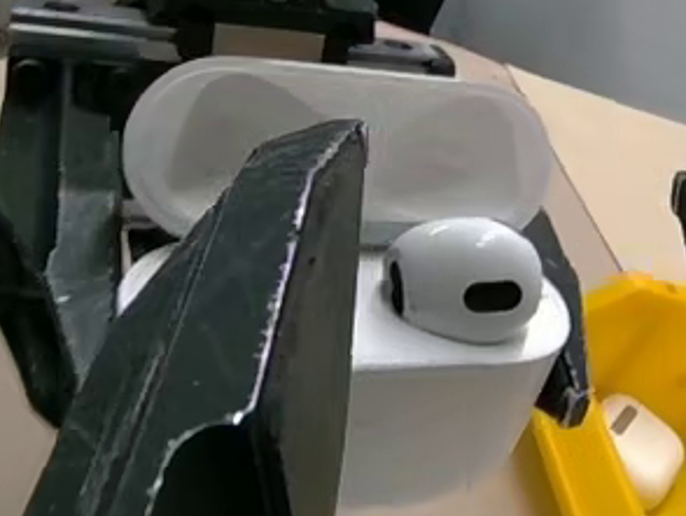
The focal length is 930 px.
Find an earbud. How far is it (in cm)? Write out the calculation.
Location: (463, 276)
Endpoints: (386, 267), (541, 289)
Apparent span = √((541 − 386)² + (289 − 267)²) = 157 px
Actual span ≈ 1.9 cm
Depth = focal length × actual span ÷ apparent span = 930 × 1.9 ÷ 157 = 11.3 cm
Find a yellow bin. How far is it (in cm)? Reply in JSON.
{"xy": [645, 328], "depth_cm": 38.1}
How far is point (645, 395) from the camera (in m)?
0.395
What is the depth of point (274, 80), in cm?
12.0
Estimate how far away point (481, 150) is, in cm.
12.6
